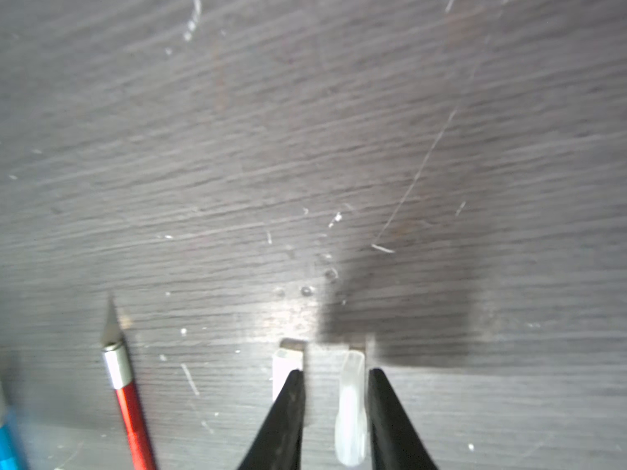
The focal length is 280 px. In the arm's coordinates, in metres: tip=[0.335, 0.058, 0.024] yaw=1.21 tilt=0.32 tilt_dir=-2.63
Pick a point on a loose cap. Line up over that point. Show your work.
Loose cap: pixel (349, 403)
Where the gripper would land: (352, 356)
Error right in the image ≈ -0.001 m
Error up in the image ≈ -0.018 m
Image right, in the arm's axes = (cos(yaw), sin(yaw)) = (cos(1.21), sin(1.21)) = (0.353, 0.936)
Image up, in the arm's axes = (-sin(yaw), cos(yaw)) = (-0.936, 0.353)
Move = error right * image right + error up * image up = -0.001 * (0.353, 0.936) + (-0.018) * (-0.936, 0.353) = (0.016, -0.007) m
Goal = tip + move = (0.335, 0.058) + (0.016, -0.007) = (0.351, 0.051) m
Distance to move = sqrt(0.016^2 + (-0.007)^2) = 0.017 m
Lined up before the move (within 0.02 m)? 0.017 < 0.02, so yes
